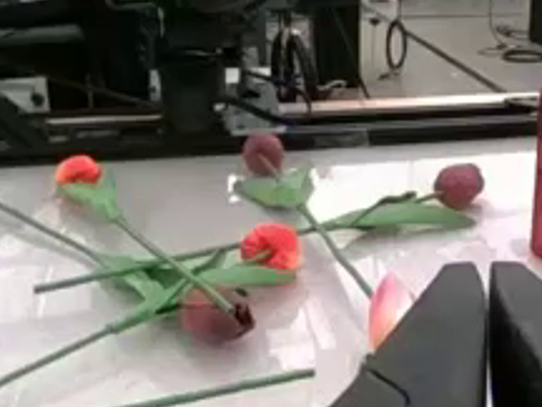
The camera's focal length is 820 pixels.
Find the depth of the surface at (450,76). Give it in cm. Just the number.
438.0
Is it the surface at (186,96) or the surface at (21,400) that's closer to the camera?
surface at (21,400)
Determine the distance from the surface at (21,400) to the surface at (186,114). Give it in cm. Just the number.
38.5
The surface at (264,275): more than 28 cm from the lens or not? (yes/no)
yes
Let me know the depth of the surface at (186,114). Give it in cm. Just the number.
75.6
